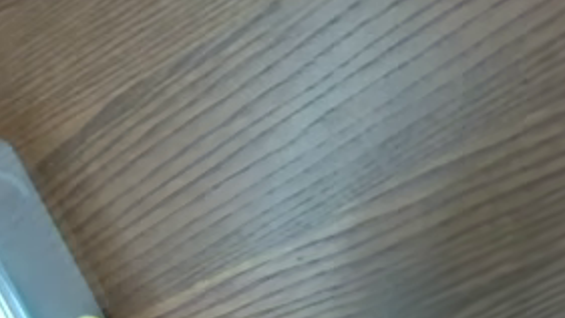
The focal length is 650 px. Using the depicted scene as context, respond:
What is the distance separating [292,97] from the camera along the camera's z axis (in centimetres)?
36.8

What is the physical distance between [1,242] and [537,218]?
0.277 metres

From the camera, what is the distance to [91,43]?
388mm

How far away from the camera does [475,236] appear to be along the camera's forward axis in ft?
1.156

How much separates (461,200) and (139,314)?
0.650 ft

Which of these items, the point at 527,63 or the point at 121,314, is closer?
the point at 527,63

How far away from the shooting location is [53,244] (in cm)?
37.9

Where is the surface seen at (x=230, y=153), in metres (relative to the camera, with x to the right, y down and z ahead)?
(-0.030, -0.003, 0.375)

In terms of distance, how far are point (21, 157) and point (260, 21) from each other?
0.169m

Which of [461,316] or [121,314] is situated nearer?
[461,316]

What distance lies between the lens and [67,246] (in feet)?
1.284

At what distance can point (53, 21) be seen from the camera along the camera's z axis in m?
0.392

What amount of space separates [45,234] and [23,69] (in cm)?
10.2

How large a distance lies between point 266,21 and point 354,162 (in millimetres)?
93

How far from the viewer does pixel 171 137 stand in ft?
1.249

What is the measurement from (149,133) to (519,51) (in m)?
0.209

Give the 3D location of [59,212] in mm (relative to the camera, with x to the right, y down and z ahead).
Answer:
(-136, 33, 393)

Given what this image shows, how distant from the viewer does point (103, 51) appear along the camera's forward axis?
15.23 inches

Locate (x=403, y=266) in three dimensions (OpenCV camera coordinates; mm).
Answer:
(66, 60, 359)

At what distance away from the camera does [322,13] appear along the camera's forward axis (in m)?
0.365
